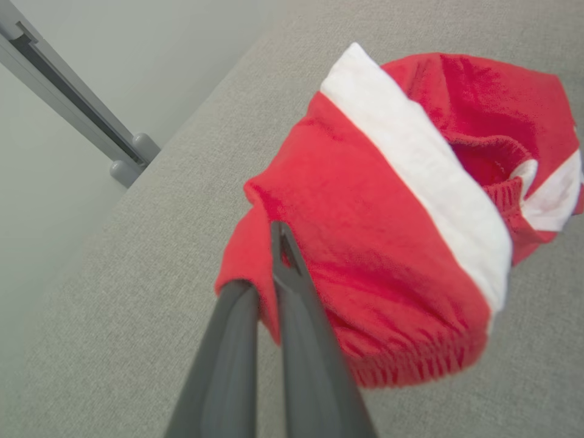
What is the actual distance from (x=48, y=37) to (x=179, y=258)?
0.459 meters

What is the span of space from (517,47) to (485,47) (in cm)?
2.9

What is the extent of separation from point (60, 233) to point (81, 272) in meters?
0.305

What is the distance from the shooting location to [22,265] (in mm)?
494

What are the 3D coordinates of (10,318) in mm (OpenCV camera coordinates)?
(-522, 186, 503)

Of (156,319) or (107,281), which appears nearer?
(156,319)

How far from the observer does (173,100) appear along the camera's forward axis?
0.647 metres

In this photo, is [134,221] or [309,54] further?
[309,54]

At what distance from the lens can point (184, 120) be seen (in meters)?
0.690

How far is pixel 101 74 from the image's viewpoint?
506mm

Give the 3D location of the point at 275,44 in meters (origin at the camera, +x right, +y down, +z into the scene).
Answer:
(-0.024, -0.250, 0.412)

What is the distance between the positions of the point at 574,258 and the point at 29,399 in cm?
44.7

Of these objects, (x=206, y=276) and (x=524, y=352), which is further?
(x=206, y=276)

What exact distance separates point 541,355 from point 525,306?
0.028 metres

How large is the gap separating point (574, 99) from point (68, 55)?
670 millimetres

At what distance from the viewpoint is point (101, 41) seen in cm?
48.6

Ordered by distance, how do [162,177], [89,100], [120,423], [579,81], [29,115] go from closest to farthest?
1. [120,423]
2. [579,81]
3. [162,177]
4. [29,115]
5. [89,100]

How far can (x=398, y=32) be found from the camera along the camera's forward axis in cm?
34.1

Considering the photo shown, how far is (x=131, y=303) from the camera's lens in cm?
26.0

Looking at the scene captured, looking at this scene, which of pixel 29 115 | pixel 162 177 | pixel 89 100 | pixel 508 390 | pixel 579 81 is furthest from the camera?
pixel 89 100

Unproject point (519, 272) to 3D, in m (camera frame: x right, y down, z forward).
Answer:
(0.149, 0.035, 0.198)

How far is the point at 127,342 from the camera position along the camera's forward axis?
9.49 inches

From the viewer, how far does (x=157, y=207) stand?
0.315m
